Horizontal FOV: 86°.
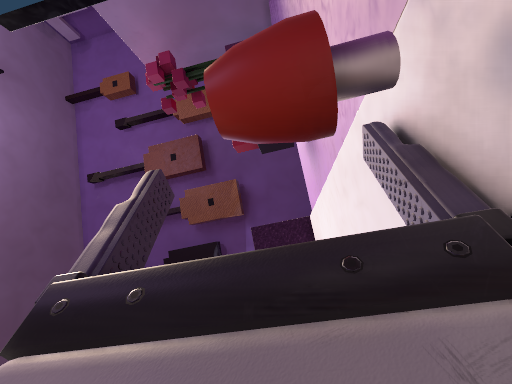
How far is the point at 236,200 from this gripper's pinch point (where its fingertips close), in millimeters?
3506

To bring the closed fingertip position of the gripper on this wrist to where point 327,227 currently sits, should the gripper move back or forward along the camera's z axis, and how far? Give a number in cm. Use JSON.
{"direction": "forward", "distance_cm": 36.6}

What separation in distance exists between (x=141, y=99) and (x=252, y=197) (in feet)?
7.94

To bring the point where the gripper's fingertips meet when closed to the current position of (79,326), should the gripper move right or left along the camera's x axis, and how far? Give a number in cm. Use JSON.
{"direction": "left", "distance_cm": 4.2}

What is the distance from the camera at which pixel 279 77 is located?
0.07m

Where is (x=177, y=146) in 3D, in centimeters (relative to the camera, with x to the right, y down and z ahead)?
(-112.0, -64.9, 391.2)

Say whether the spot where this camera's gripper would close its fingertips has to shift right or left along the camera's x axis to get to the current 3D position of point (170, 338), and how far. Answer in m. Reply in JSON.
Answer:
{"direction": "left", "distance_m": 0.020}

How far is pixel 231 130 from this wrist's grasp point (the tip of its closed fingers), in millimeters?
71

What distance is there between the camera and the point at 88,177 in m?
4.08

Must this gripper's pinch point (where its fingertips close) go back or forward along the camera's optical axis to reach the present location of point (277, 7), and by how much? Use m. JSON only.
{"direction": "forward", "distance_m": 0.815}

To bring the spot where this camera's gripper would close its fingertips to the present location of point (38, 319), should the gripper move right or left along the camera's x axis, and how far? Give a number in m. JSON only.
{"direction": "left", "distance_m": 0.055}

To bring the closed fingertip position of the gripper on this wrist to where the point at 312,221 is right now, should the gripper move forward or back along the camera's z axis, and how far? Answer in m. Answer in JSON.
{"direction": "forward", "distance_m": 0.790}

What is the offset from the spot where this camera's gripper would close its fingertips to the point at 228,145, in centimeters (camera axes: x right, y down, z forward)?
(-40.4, -66.4, 385.7)

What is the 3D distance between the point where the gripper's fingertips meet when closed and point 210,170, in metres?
3.90

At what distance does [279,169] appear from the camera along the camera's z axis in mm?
3831

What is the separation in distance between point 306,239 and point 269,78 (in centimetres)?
98.7

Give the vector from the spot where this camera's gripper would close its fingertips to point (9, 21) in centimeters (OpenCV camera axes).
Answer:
(-58.5, -38.7, 49.7)

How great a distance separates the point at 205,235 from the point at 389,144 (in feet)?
12.63

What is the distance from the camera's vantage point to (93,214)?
13.654 feet

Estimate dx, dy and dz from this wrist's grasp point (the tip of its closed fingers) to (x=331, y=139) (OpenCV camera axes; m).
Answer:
(0.137, -0.081, 0.355)
